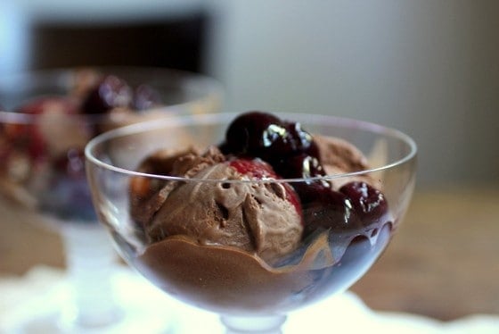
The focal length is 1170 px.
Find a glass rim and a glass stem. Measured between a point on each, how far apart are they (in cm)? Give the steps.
Glass rim: at (232, 115), depth ~ 42.1 cm
Glass stem: at (89, 276), depth ~ 44.9 cm
Offset in the image plane ~ 8.1 cm
Depth offset = 44.9 - 42.1 = 2.8 cm
Straight-line distance = sqrt(offset in the image plane**2 + depth offset**2) = sqrt(8.1**2 + 2.8**2) = 8.6 cm
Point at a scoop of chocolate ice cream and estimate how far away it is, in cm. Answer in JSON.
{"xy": [230, 212], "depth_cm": 32.2}
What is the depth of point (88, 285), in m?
0.449
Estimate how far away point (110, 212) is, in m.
0.359
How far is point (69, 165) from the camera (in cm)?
42.7
